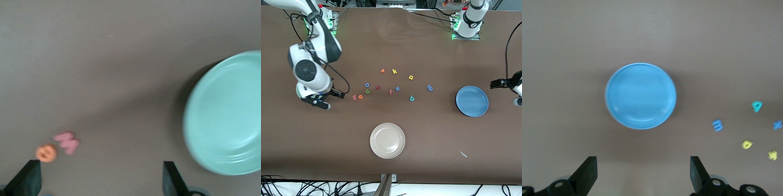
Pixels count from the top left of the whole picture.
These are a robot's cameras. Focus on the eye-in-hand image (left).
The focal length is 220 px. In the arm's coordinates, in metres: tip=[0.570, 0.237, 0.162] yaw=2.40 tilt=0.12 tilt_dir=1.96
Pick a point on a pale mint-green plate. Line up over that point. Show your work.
Pale mint-green plate: pixel (243, 112)
Spot straight below the gripper: (97, 109)
Offset right in the image ≈ 0.236 m
Offset up in the image ≈ -0.015 m
Image right, in the arm's axes = (cos(yaw), sin(yaw)) = (cos(2.40), sin(2.40)) = (-0.737, 0.675)
Image up, in the arm's axes = (-sin(yaw), cos(yaw)) = (-0.675, -0.737)
Move = offset right × image right + offset up × image up = 0.236 × (-0.737, 0.675) + (-0.015) × (-0.675, -0.737) = (-0.164, 0.170) m
Target = tip + move = (0.570, 0.237) + (-0.164, 0.170) = (0.406, 0.407) m
Length of the move = √((-0.164)² + 0.170²) = 0.236 m
Lined up before moving (within 0.02 m)? 0.236 ≥ 0.02, so no
